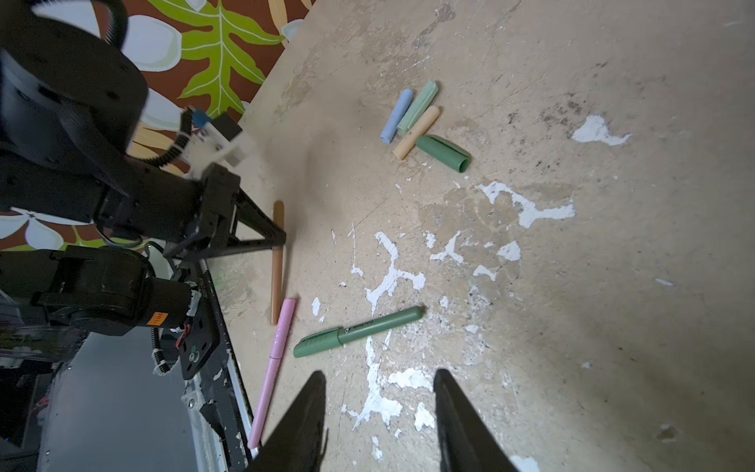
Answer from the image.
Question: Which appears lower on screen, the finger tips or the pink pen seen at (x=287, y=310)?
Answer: the finger tips

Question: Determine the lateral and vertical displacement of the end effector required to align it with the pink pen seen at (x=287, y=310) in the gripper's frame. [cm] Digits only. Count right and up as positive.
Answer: [-9.3, -10.9]

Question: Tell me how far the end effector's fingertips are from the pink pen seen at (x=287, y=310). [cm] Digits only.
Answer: 21.5

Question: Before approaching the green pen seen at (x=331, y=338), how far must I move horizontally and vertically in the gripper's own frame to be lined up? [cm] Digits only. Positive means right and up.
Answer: [-3.8, -9.9]

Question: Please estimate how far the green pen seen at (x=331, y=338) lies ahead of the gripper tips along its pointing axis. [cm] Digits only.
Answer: 11.4

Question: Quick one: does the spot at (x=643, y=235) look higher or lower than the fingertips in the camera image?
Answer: higher

